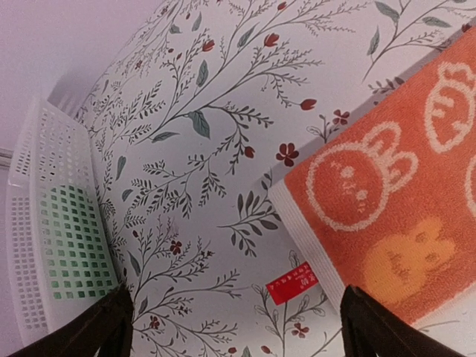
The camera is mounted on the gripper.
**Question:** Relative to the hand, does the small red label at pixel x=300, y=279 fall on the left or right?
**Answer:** right

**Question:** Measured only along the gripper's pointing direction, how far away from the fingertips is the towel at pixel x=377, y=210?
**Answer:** 4.4 centimetres

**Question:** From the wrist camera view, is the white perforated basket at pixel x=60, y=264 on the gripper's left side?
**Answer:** yes

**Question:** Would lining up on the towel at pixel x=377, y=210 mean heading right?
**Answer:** yes

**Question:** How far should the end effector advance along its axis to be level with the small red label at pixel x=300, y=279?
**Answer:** 3.7 centimetres

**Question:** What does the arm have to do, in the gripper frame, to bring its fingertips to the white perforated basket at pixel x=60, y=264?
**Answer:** left 16.5 centimetres, then down 6.9 centimetres, then forward 7.2 centimetres

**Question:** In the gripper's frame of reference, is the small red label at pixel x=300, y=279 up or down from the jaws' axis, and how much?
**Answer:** down 2.9 centimetres

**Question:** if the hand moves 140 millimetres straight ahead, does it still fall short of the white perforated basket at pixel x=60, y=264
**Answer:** no

